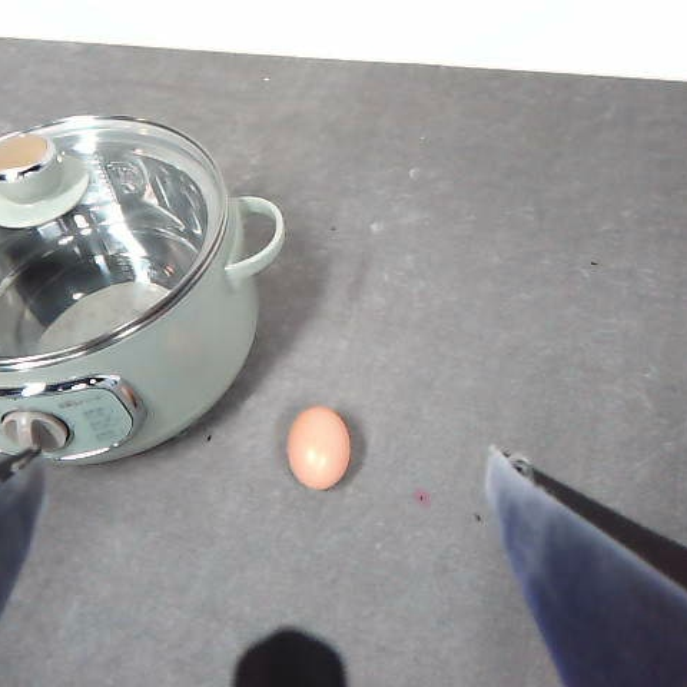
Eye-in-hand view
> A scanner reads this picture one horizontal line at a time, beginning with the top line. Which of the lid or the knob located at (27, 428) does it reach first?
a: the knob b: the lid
b
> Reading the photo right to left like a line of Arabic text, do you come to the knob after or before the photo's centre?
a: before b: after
b
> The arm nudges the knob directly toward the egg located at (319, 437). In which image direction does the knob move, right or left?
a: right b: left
a
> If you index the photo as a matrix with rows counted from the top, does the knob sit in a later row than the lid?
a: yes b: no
a
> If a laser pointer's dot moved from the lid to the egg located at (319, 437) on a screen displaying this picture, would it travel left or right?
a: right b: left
a
